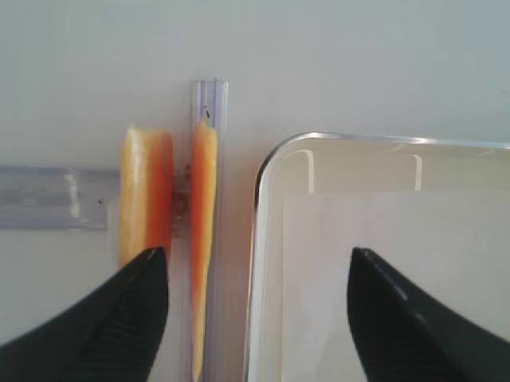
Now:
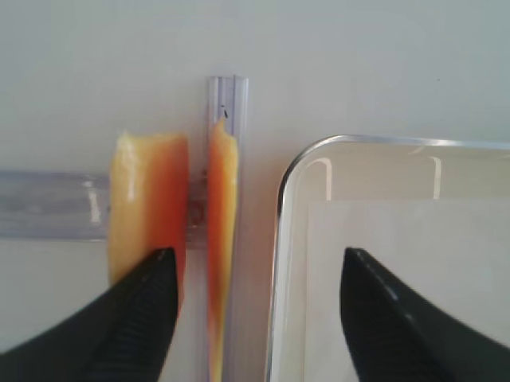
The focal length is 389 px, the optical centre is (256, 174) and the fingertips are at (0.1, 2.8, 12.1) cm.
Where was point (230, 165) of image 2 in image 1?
[213, 158]
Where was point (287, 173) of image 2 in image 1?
[263, 166]
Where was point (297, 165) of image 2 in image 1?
[272, 159]
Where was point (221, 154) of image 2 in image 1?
[204, 149]
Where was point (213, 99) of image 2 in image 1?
[196, 101]
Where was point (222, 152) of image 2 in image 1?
[206, 147]
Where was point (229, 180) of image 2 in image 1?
[212, 172]
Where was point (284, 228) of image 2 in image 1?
[260, 216]
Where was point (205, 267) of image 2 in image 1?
[188, 255]
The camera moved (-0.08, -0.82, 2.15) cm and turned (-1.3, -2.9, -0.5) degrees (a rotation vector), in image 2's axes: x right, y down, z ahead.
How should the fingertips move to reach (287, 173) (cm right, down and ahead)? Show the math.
Match in image 1: (263, 166)
Lens distortion: small
With the camera's turn undone = (263, 166) rotated by (1.3, 2.9, 0.5) degrees = (283, 157)
Parallax in y = 157 - 173 = -16 px
Pixels from centre = 157 - 174 = -17 px
Depth = (focal length * move down - pixels from centre * move ahead) / parallax = (389 * (-0.82) - (-17) * 2.15) / (-16) = (-318.98 - (-36.55)) / (-16) = -282.43 / (-16) = 17.7 cm
Right of the camera = (x - centre x) * depth / focal length = (287 - 256) * 17.7 / 389 = 1.4 cm
Down from the camera = (y - centre y) * depth / focal length = (173 - 174) * 17.7 / 389 = 0.0 cm
Offset = (right, down, depth) - fingertips = (1.4, 0.0, 17.7) - (0.1, 2.8, 12.1) = (1.3, -2.8, 5.6) cm
Would the fingertips close on that exact spot? no
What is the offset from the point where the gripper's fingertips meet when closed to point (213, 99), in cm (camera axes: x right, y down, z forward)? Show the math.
Match in image 1: (196, 101)
Lens distortion: small
With the camera's turn undone = (196, 101) rotated by (1.3, 2.9, 0.5) degrees = (216, 92)
Parallax in y = 92 - 99 = -7 px, too small to triangulate
Depth ≈ 19.1 cm
Right of the camera = (x - centre x) * depth / focal length = (213 - 256) * 19.1 / 389 = -2.1 cm
Down from the camera = (y - centre y) * depth / focal length = (99 - 174) * 19.1 / 389 = -3.7 cm
Offset = (right, down, depth) - fingertips = (-2.1, -3.7, 19.1) - (0.1, 2.8, 12.1) = (-2.2, -6.5, 7.0) cm
Would the fingertips close on that exact spot? no
